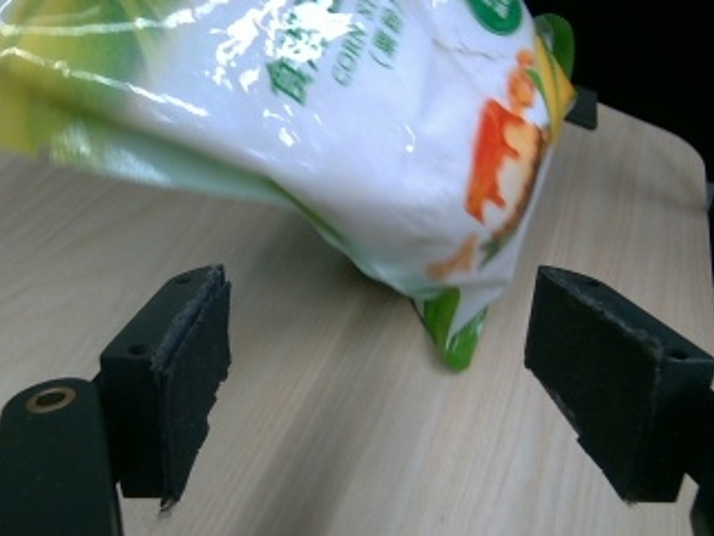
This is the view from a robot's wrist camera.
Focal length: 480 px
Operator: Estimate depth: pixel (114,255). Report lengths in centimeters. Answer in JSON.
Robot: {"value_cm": 18.0}
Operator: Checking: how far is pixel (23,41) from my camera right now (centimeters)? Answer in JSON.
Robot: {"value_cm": 9.0}
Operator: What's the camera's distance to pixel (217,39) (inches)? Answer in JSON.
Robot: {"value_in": 4.1}
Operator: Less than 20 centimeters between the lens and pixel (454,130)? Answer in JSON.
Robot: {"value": true}
